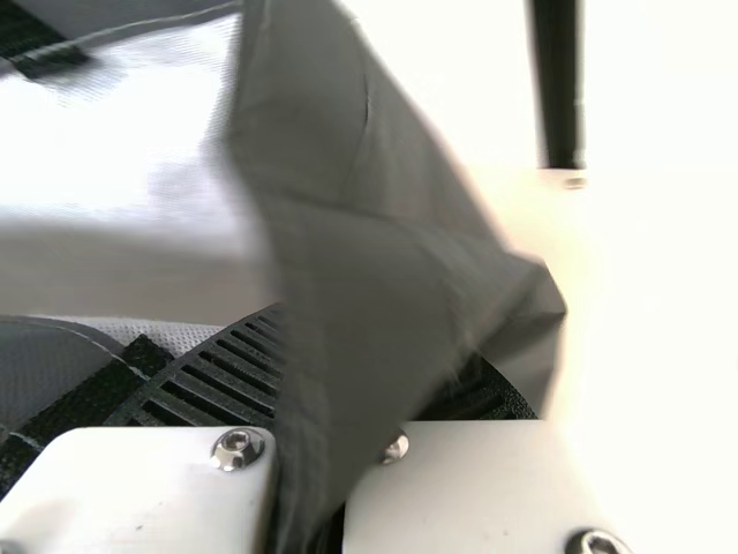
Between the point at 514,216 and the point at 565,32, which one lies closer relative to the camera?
the point at 565,32

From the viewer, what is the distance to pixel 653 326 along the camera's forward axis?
14.66 inches

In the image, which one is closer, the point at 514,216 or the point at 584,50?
the point at 584,50

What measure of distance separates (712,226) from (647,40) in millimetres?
172

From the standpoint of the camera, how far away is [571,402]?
1.211 feet

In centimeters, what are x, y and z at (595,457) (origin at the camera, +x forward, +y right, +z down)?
(34.5, 17.4, 13.9)

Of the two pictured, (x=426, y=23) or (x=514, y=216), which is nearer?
(x=426, y=23)

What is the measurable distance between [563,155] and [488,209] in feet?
0.298

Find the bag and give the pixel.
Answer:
(358, 254)

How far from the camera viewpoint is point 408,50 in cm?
41.4

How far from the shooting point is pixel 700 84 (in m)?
0.343

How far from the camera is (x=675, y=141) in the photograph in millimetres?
395

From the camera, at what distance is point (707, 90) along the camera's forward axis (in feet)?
1.133

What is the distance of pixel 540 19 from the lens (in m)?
0.343

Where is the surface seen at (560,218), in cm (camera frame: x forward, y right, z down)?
(45.0, 19.1, -5.7)

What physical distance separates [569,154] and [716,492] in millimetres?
310

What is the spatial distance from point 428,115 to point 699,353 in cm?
32.9

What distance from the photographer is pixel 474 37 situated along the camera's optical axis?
1.241ft
